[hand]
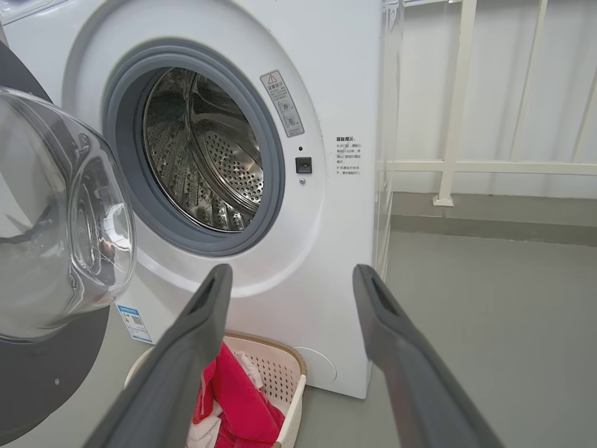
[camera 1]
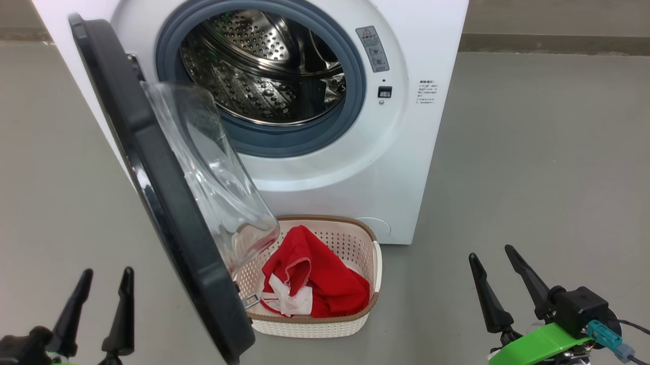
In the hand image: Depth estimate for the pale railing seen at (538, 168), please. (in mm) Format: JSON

{"value_mm": 1150}

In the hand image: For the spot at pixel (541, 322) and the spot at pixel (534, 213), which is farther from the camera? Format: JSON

{"value": "spot at pixel (534, 213)"}

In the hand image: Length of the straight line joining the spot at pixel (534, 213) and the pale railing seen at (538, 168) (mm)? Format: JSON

{"value_mm": 160}

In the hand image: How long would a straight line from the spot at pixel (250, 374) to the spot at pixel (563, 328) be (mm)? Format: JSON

{"value_mm": 749}

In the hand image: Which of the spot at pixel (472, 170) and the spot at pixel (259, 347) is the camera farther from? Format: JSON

{"value": "spot at pixel (472, 170)"}

